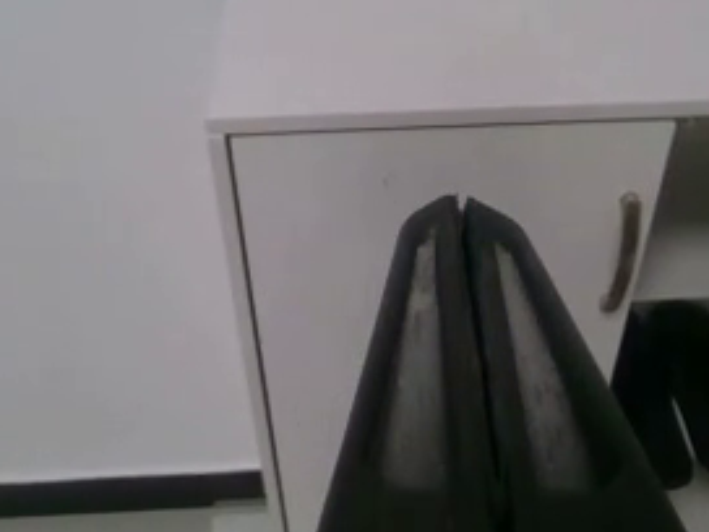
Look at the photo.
At what distance from the camera does the point at (225, 507) appear?
1: 181.7 centimetres
2: 111.9 centimetres
3: 68.9 centimetres
Answer: 2
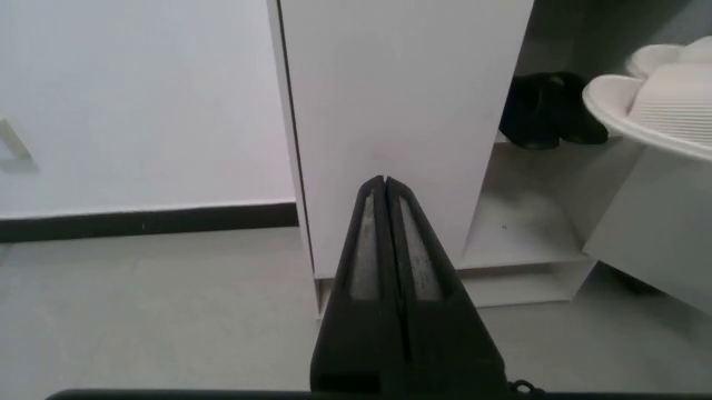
At what distance from the camera does the pale grey floor at (168, 311) appear?
1: 35.6 centimetres
2: 140.4 centimetres
3: 17.9 centimetres
4: 70.7 centimetres
Answer: 4
